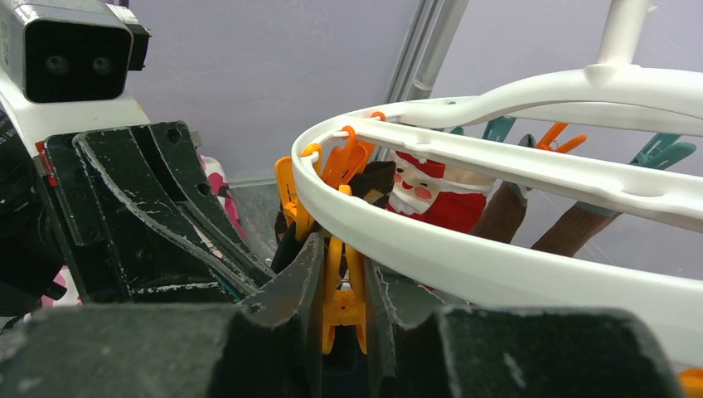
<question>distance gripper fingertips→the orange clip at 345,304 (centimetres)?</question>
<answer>2.7 centimetres.</answer>
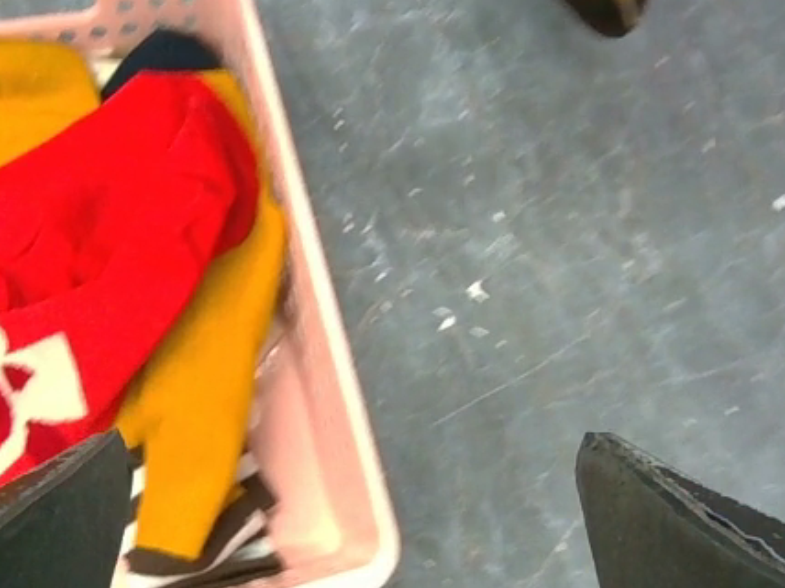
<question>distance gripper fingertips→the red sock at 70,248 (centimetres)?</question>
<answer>23.2 centimetres.</answer>
